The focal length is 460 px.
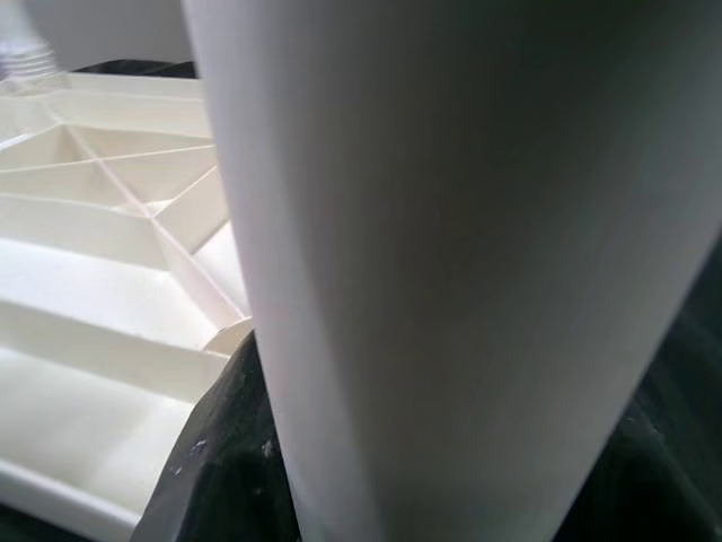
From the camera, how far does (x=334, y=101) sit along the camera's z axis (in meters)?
0.040

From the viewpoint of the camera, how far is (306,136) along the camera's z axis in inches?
1.65

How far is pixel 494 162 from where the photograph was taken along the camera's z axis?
0.131 ft

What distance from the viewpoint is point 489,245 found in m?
0.043

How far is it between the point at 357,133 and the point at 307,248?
0.013 m

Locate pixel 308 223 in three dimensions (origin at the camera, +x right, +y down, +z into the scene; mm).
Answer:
(-5, -4, 46)

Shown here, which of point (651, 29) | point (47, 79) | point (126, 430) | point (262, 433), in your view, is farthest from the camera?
point (47, 79)

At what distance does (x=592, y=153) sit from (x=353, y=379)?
0.034 metres

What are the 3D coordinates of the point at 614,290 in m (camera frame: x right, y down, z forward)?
(0.027, 0.003, 0.049)

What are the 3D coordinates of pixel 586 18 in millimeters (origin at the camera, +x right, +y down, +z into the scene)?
(17, -19, 35)

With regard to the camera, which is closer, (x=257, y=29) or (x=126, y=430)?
(x=257, y=29)

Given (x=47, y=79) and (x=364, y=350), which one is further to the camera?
(x=47, y=79)

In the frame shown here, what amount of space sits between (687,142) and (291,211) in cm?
3.8

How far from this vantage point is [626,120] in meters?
0.040

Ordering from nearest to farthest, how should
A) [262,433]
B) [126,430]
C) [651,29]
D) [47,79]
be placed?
[651,29], [262,433], [126,430], [47,79]

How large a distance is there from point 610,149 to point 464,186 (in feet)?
0.044

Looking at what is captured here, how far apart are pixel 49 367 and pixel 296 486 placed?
0.613 ft

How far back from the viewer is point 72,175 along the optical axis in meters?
0.255

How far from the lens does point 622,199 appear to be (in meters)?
0.044

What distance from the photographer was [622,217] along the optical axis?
0.146 ft

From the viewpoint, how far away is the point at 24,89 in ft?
1.111
